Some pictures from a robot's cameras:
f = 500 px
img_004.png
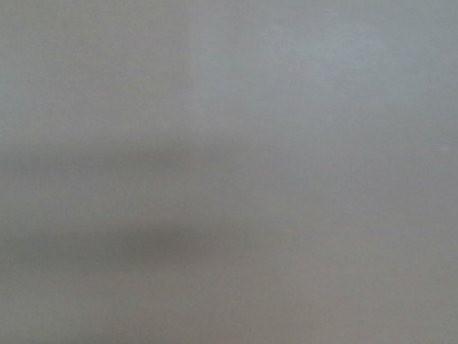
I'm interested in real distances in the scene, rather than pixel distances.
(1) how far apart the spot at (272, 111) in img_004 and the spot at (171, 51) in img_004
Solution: Between the spot at (272, 111) in img_004 and the spot at (171, 51) in img_004, the distance is 120 mm.
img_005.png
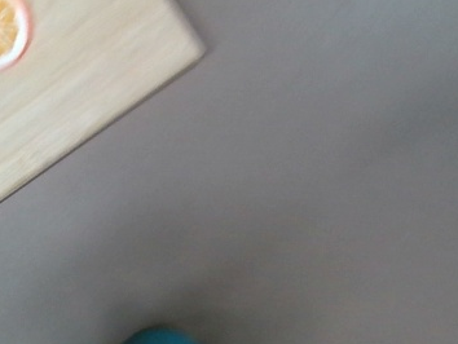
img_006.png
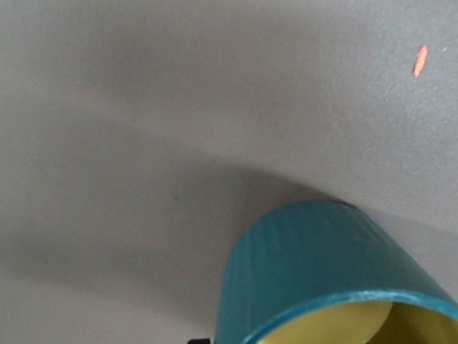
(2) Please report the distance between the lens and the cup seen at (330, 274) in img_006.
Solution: Seen from the camera, the cup seen at (330, 274) in img_006 lies at a depth of 123 mm.
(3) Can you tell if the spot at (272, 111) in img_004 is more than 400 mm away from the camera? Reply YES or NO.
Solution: YES
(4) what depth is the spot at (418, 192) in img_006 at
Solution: Measured from the camera, the spot at (418, 192) in img_006 is 193 mm away.
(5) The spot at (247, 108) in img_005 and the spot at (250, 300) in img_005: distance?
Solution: Going straight from the spot at (247, 108) in img_005 to the spot at (250, 300) in img_005 covers 140 mm.
